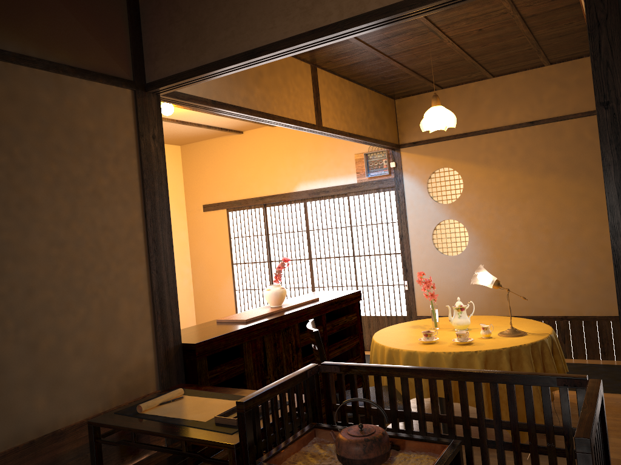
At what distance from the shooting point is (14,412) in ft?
7.56

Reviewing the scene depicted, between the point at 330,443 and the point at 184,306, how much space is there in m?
6.19

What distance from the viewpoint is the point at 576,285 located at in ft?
18.0

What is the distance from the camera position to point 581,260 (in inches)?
214

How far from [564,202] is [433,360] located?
2.91 meters

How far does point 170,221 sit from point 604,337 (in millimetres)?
4501

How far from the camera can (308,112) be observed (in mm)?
4667

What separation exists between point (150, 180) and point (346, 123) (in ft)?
8.71

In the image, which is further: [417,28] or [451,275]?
[451,275]

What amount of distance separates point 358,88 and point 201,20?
294cm

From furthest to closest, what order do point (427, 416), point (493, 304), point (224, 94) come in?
point (493, 304) > point (224, 94) > point (427, 416)

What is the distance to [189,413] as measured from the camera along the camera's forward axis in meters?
2.44

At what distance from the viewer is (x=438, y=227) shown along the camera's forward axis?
7658 mm

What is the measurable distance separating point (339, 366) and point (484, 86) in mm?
4434

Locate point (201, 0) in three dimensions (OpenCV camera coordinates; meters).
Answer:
(-0.58, -1.15, 2.87)

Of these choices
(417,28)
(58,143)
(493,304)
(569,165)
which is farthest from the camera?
(493,304)

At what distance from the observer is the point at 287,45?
2585 mm

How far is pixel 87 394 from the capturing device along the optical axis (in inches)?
103

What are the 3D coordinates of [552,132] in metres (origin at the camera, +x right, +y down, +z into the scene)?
(2.50, -0.88, 5.56)

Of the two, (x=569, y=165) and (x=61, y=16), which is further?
(x=569, y=165)

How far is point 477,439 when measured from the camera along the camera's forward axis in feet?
6.99

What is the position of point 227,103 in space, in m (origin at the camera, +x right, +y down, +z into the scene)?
(-0.58, -0.79, 3.73)

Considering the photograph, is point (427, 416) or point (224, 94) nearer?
point (427, 416)
